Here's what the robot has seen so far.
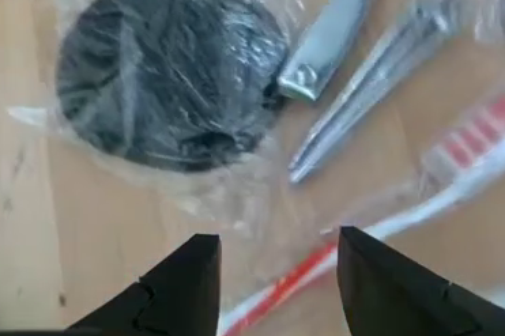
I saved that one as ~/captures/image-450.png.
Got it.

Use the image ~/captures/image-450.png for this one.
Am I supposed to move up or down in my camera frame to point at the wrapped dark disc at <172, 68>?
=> Move the hand up.
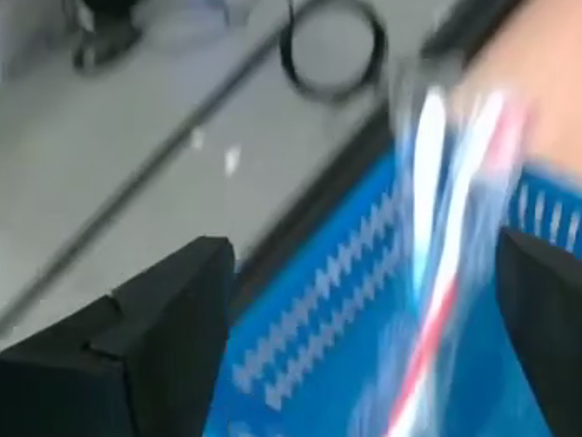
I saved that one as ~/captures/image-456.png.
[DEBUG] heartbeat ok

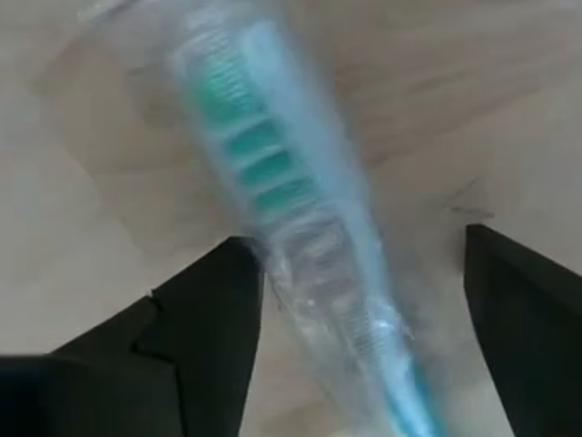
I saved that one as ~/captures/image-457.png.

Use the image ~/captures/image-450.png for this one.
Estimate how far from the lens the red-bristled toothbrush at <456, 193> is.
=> 14.6 centimetres or so.
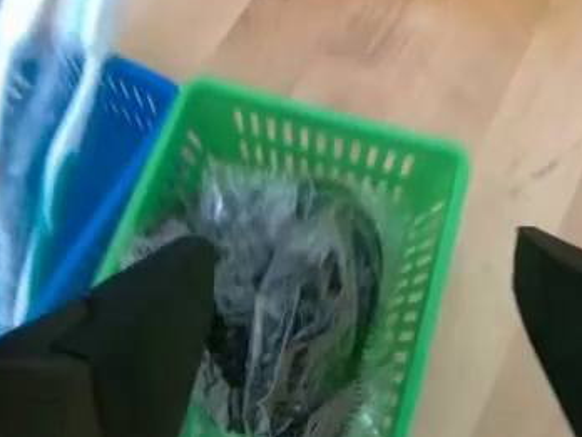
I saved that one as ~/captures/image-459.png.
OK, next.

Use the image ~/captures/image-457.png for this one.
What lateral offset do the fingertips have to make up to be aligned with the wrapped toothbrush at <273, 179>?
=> Estimate: 1.8 centimetres left.
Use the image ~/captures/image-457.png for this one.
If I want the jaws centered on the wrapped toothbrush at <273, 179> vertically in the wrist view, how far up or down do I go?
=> The wrapped toothbrush at <273, 179> is 1.4 centimetres up.
